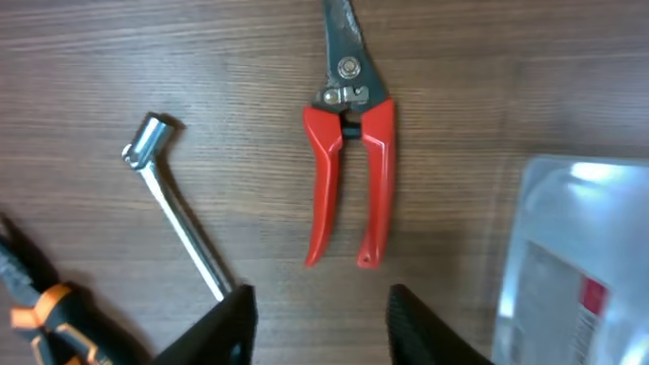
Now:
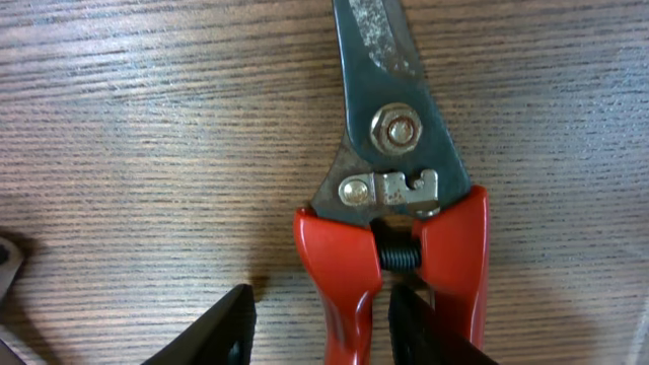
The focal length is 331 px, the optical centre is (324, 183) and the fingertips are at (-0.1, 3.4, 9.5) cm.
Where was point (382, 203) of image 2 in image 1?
[343, 101]
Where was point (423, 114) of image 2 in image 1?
[361, 61]
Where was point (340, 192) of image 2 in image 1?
[324, 96]
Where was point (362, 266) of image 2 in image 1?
[333, 130]
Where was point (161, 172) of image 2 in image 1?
[242, 89]
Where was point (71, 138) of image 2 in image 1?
[202, 71]
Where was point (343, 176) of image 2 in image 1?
[326, 89]
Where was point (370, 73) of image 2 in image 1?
[340, 43]
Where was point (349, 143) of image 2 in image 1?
[329, 74]
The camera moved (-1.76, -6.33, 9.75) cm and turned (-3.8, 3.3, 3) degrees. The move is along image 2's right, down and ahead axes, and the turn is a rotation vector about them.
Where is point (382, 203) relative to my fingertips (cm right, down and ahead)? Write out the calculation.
In image 1: (343, 101)
Lens distortion: small
Without the rotation = (343, 101) rotated by (3.8, -3.3, -3) degrees = (319, 77)
Shift in y = 77 - 203 = -126 px
Pixels from centre = 77 - 183 = -106 px
Depth = (focal length * move down - pixels from centre * move ahead) / shift = (331 * (-6.33) - (-106) * 9.75) / (-126) = (-2095.23 - (-1033.5)) / (-126) = -1061.73 / (-126) = 8.4 cm
Right of the camera = (x - centre x) * depth / focal length = (382 - 324) * 8.4 / 331 = 1.5 cm
Down from the camera = (y - centre y) * depth / focal length = (203 - 183) * 8.4 / 331 = 0.5 cm
Offset = (right, down, depth) - fingertips = (1.5, 0.5, 8.4) - (-0.1, 3.4, 9.5) = (1.6, -2.9, -1.1) cm
If I closed now, would that point be between the fingertips? no
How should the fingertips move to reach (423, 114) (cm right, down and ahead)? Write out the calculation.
In image 1: (361, 61)
Lens distortion: small
Without the rotation = (361, 61) rotated by (3.8, -3.3, -3) degrees = (335, 35)
Shift in x = 335 - 423 = -88 px
Pixels from centre = 335 - 324 = 11 px
Depth = (focal length * move right - pixels from centre * move ahead) / shift = (331 * (-1.76) - 11 * 9.75) / (-88) = (-582.56 - 107.25) / (-88) = -689.81 / (-88) = 7.8 cm
Right of the camera = (x - centre x) * depth / focal length = (423 - 324) * 7.8 / 331 = 2.3 cm
Down from the camera = (y - centre y) * depth / focal length = (114 - 183) * 7.8 / 331 = -1.6 cm
Offset = (right, down, depth) - fingertips = (2.3, -1.6, 7.8) - (-0.1, 3.4, 9.5) = (2.4, -5.0, -1.7) cm
If I closed now, would that point be between the fingertips? no
